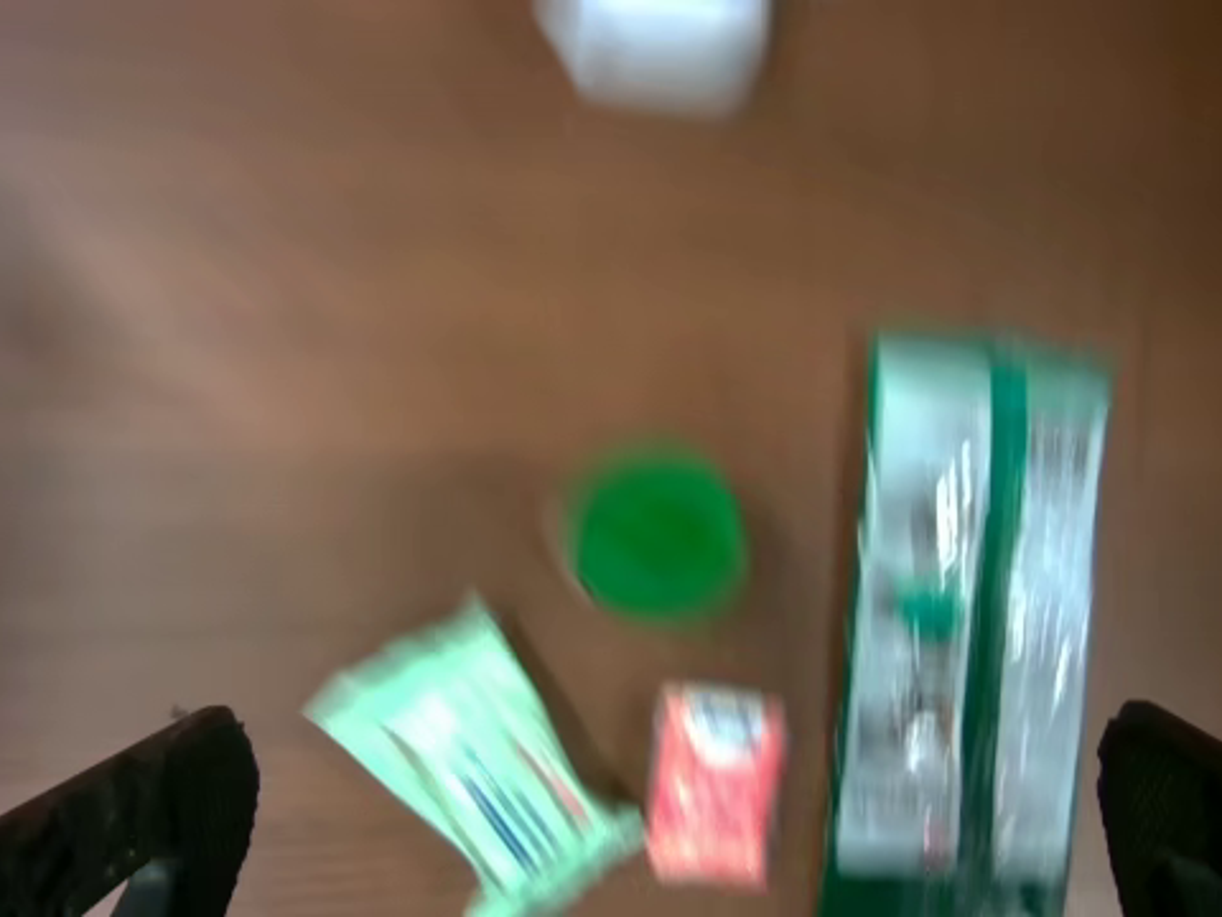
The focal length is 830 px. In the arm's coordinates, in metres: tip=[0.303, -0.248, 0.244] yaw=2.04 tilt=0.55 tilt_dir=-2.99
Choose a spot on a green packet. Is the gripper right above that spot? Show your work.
Green packet: pixel (434, 714)
Where the gripper would land: (562, 575)
Error right in the picture ≈ -0.051 m
Error up in the picture ≈ -0.054 m
Picture right, in the arm's axes = (cos(yaw), sin(yaw)) = (cos(2.04), sin(2.04)) = (-0.452, 0.892)
Picture up, in the arm's axes = (-sin(yaw), cos(yaw)) = (-0.892, -0.452)
Move = error right * picture right + error up * picture up = -0.051 * (-0.452, 0.892) + (-0.054) * (-0.892, -0.452) = (0.071, -0.021) m
Goal = tip + move = (0.303, -0.248) + (0.071, -0.021) = (0.374, -0.269) m
Distance to move = sqrt(0.071^2 + (-0.021)^2) = 0.074 m
Lined up (within 0.02 m)? 0.074 >= 0.02, so no
